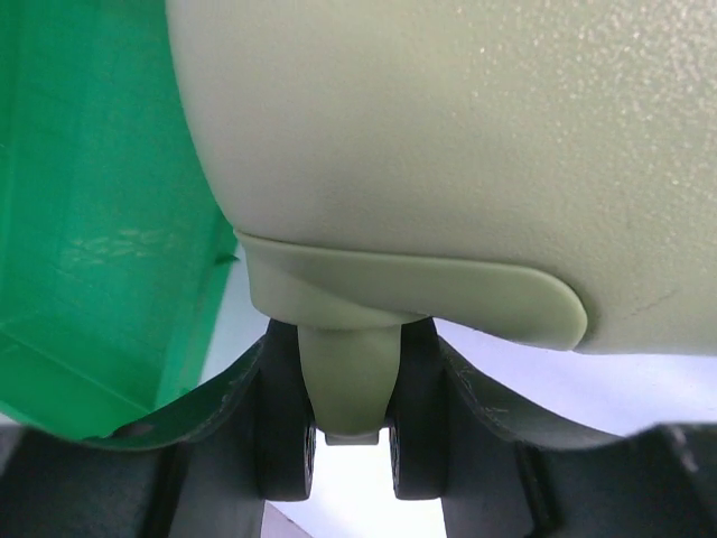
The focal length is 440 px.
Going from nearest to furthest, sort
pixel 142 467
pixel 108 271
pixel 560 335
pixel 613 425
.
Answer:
1. pixel 142 467
2. pixel 560 335
3. pixel 613 425
4. pixel 108 271

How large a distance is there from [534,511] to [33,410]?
395 millimetres

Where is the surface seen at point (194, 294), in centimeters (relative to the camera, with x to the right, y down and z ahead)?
(-10.1, 1.1, 25.9)

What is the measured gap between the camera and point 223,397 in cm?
8.7

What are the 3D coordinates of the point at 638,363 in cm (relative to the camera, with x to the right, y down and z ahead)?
(17.7, 5.6, 26.6)

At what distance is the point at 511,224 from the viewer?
0.067 meters

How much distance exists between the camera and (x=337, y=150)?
0.067 m

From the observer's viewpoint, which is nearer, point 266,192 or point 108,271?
point 266,192

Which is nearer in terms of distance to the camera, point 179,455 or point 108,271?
point 179,455

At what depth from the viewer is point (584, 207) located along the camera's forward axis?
64mm

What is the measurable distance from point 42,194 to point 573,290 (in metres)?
0.386

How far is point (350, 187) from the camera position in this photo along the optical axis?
0.069m

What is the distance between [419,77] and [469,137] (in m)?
0.011

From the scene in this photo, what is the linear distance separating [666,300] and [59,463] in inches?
3.32

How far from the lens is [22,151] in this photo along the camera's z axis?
1.033 feet

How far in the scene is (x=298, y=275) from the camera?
0.264 ft

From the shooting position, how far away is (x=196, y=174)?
11.51 inches

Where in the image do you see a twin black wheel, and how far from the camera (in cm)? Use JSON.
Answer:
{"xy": [286, 448], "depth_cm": 10.1}
